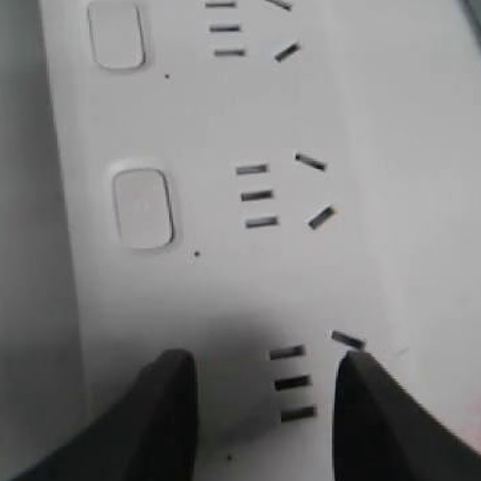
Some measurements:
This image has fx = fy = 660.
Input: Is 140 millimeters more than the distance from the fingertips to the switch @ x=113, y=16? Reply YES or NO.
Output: YES
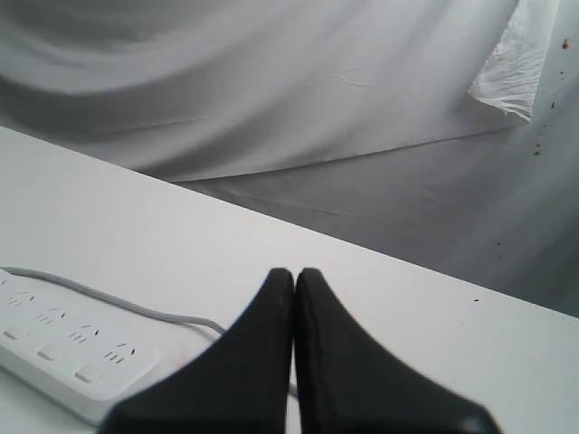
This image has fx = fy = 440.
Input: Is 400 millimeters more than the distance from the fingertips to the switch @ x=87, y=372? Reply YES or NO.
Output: YES
